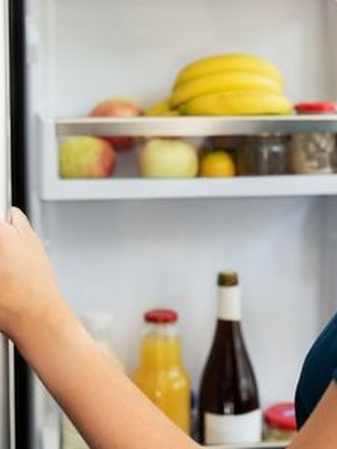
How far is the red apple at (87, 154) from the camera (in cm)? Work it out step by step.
Edge pixels: (58, 157), (116, 157)
Actual span ≈ 6.0 cm
Span in the image = 116 - 58 = 58 px
Focal length ≈ 1150 px
Depth = focal length × actual span / span in the image = 1150 × 6.0 / 58 = 119.0 cm
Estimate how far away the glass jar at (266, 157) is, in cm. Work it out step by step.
Edge pixels: (236, 155), (289, 155)
Actual span ≈ 5.6 cm
Span in the image = 289 - 236 = 53 px
Depth = focal length × actual span / span in the image = 1150 × 5.6 / 53 = 121.5 cm
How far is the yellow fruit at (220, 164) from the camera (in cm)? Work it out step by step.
Edge pixels: (198, 167), (236, 167)
Actual span ≈ 4.0 cm
Span in the image = 236 - 198 = 38 px
Depth = focal length × actual span / span in the image = 1150 × 4.0 / 38 = 121.1 cm
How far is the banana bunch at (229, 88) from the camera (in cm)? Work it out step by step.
Edge pixels: (167, 102), (290, 102)
Actual span ≈ 12.9 cm
Span in the image = 290 - 167 = 123 px
Depth = focal length × actual span / span in the image = 1150 × 12.9 / 123 = 120.6 cm
